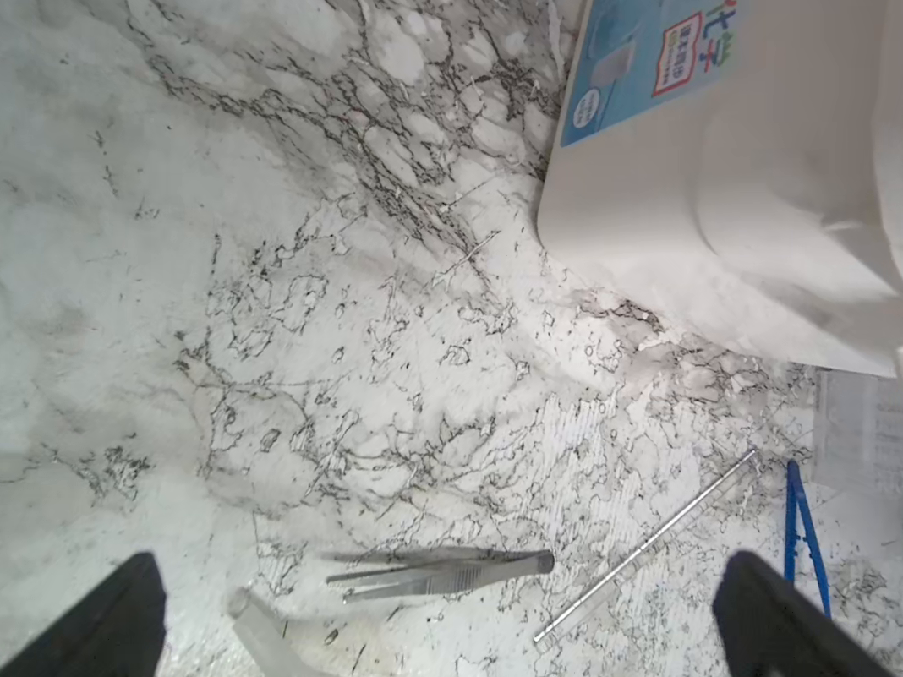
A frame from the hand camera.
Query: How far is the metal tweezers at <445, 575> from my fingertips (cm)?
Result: 17.5
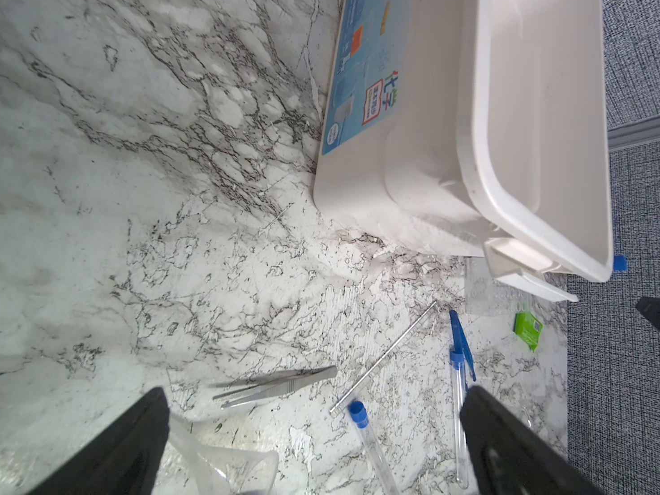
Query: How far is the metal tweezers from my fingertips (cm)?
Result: 18.0
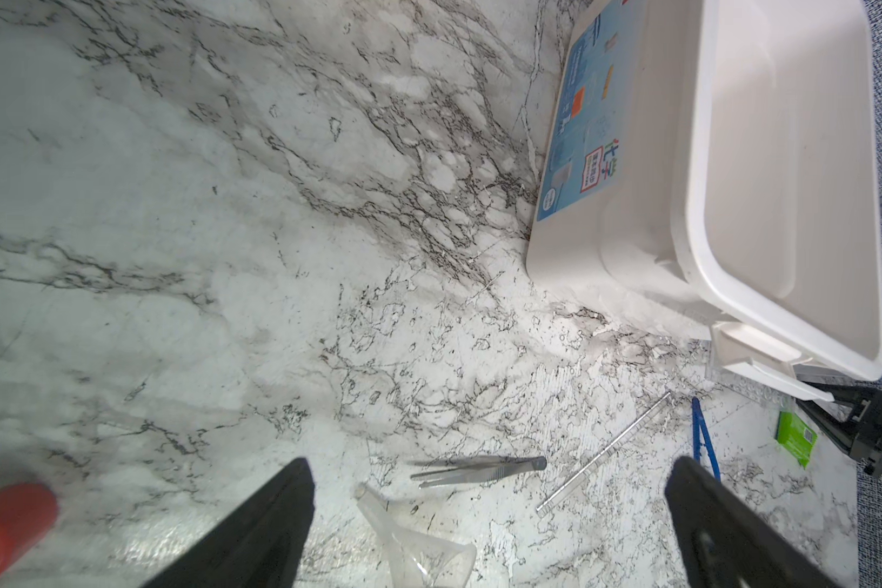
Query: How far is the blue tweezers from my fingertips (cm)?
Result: 40.9
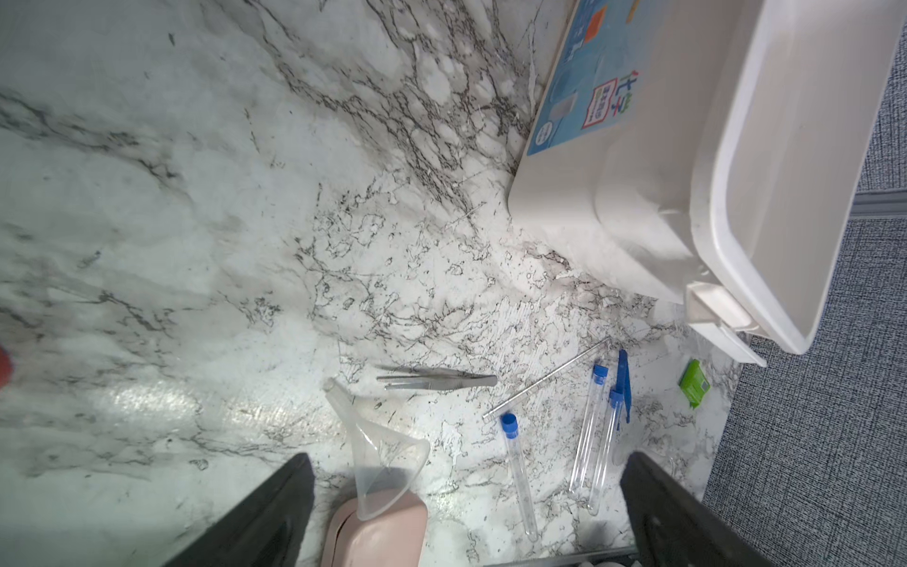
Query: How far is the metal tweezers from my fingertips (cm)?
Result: 17.6
